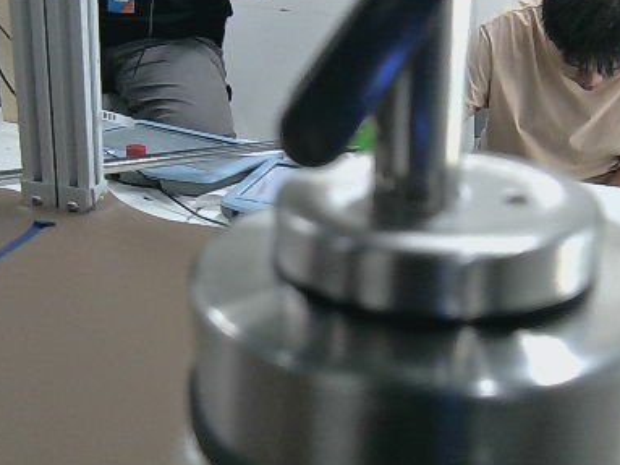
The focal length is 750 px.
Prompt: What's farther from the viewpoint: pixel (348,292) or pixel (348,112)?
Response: pixel (348,292)

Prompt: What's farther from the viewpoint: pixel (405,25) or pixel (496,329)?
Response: pixel (496,329)

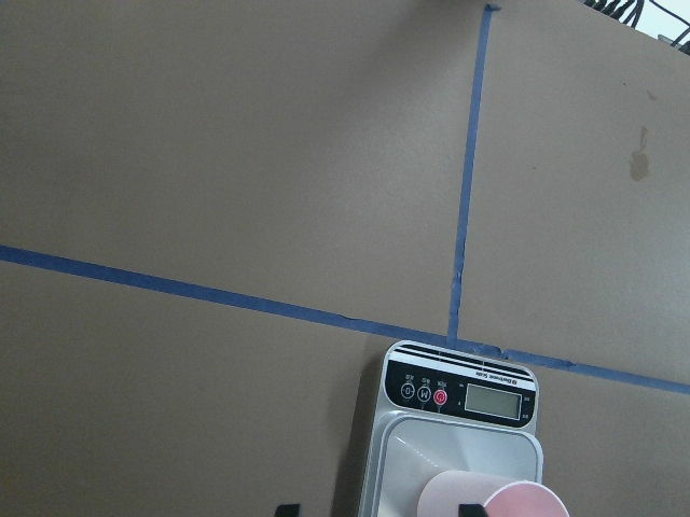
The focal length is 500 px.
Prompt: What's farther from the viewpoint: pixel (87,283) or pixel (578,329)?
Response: pixel (578,329)

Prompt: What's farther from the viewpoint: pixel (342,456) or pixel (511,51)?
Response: pixel (511,51)

